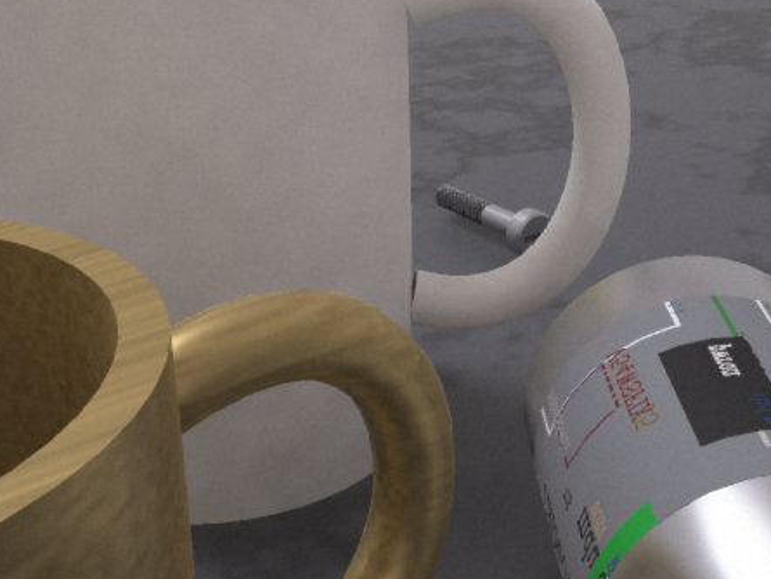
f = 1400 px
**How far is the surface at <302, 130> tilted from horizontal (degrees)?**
90

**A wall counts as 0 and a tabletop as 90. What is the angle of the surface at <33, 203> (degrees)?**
1

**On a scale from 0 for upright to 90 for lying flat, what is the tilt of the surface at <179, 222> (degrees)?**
1

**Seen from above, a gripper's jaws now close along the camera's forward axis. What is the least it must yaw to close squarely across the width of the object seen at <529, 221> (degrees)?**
56

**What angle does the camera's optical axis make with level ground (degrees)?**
24

